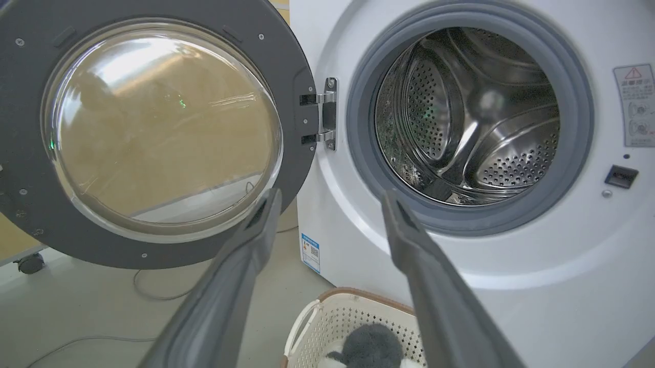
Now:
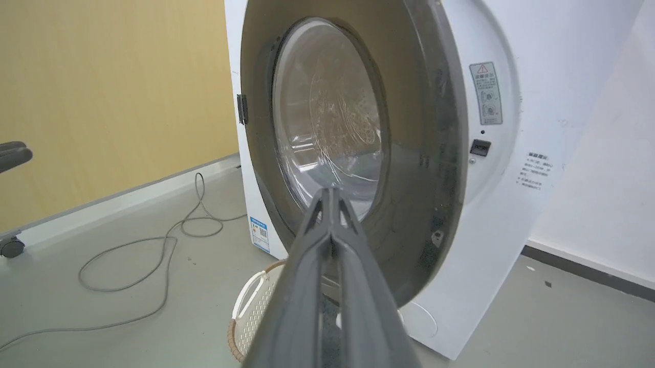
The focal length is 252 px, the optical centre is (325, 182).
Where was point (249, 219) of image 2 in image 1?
[301, 234]
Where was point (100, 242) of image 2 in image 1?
hidden
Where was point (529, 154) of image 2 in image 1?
out of view
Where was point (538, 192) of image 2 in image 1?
out of view
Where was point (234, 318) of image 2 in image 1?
[286, 354]
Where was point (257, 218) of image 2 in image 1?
[309, 236]
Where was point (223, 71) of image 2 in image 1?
hidden
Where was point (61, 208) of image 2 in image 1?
hidden
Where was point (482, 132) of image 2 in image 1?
[626, 156]
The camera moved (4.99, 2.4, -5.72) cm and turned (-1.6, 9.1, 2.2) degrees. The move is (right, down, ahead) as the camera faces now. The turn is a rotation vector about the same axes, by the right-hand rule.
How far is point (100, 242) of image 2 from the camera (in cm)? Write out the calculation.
Same point in image 1: hidden, so can't triangulate
Estimated depth ≈ 80.9 cm
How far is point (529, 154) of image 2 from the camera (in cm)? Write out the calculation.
Same point in image 1: out of view, so can't triangulate
Estimated depth ≈ 30.5 cm
